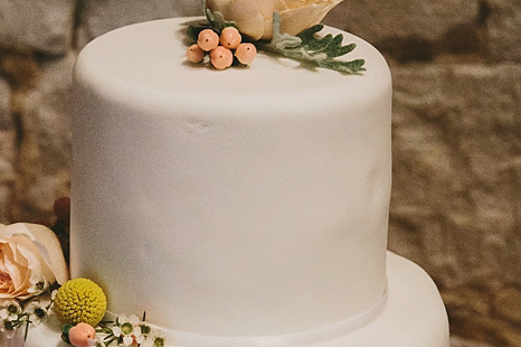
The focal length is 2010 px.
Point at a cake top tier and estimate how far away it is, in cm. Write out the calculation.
Location: (229, 188)
Edges: (75, 121), (384, 256)
Span in the image = √((384 - 75)² + (256 - 121)²) = 337 px
Actual span ≈ 15.8 cm
Distance from the camera = focal length × actual span / span in the image = 2010 × 15.8 / 337 = 94.2 cm
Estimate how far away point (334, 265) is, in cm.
95.6
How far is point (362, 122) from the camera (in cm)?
94.2
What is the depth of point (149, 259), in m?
0.953
